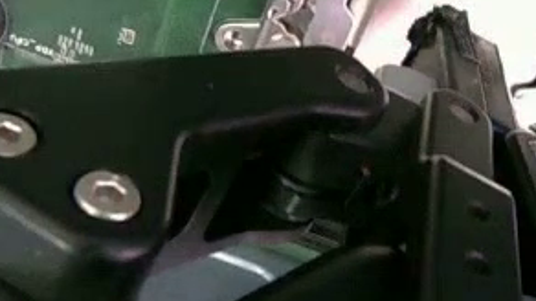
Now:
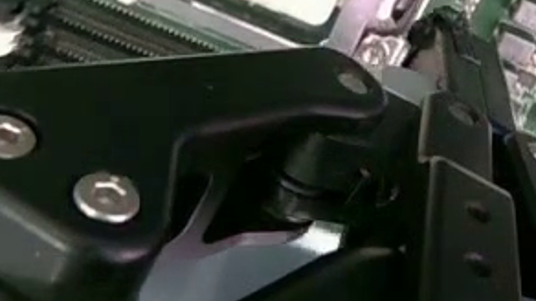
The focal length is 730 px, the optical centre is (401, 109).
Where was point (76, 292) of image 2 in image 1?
on the gripper
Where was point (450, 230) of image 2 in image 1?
on the gripper
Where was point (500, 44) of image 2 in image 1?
out of view
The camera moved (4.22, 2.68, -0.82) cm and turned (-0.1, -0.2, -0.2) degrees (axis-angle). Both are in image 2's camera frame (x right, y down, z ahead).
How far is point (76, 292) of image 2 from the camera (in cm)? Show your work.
Same point in image 1: it moves with the camera, so can't triangulate
Estimated depth ≈ 7.0 cm
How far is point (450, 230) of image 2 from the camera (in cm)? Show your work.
Same point in image 1: it moves with the camera, so can't triangulate
Estimated depth ≈ 8.8 cm
